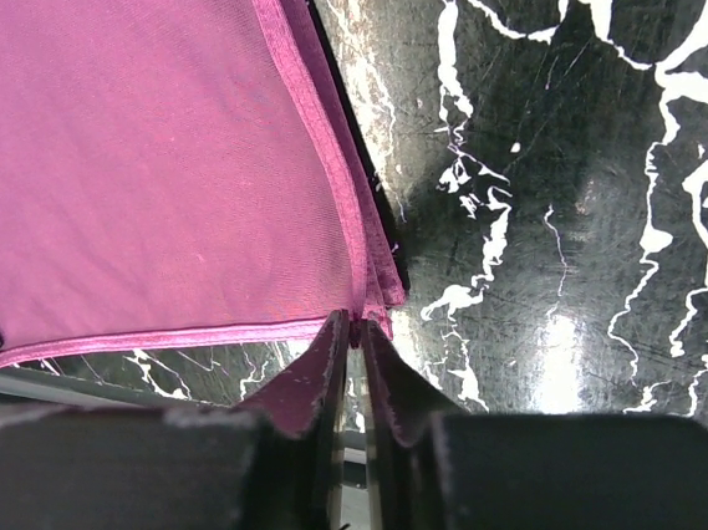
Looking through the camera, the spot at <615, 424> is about 3.3 centimeters away.
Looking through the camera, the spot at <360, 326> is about 14.4 centimeters away.
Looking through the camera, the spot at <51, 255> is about 20.3 centimeters away.
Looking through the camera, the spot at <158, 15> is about 12.9 centimeters away.
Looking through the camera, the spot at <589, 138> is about 11.6 centimeters away.
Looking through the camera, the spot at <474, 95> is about 11.9 centimeters away.
